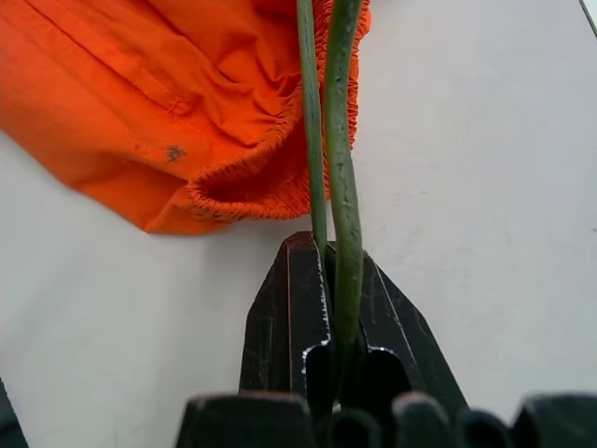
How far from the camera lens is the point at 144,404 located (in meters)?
0.149

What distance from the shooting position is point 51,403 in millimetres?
143

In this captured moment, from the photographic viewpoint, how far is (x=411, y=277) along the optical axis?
0.587 ft

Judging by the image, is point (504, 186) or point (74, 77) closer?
point (74, 77)

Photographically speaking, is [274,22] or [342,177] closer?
[342,177]

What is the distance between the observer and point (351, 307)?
0.207ft

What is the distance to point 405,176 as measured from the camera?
0.628 ft

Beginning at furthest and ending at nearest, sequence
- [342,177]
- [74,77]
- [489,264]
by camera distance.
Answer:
[489,264] > [74,77] > [342,177]

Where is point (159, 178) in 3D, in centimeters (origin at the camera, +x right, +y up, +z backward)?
(-5.4, 1.8, -15.0)

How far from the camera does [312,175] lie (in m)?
0.090

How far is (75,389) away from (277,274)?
124 mm

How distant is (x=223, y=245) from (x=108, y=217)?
5.1cm

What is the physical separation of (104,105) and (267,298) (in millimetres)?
120

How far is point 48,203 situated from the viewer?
15.4 cm

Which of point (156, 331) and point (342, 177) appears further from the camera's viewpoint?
point (156, 331)

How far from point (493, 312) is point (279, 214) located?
0.124 meters

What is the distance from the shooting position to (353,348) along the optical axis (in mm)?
63

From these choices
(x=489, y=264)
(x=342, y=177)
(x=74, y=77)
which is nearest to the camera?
(x=342, y=177)

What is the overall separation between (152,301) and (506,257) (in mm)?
174

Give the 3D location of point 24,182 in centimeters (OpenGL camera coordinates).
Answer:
(-11.3, 1.7, -15.3)

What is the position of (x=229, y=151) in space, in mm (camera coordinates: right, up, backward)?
(-27, 30, -154)

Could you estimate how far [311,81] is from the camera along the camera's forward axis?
9.8 cm
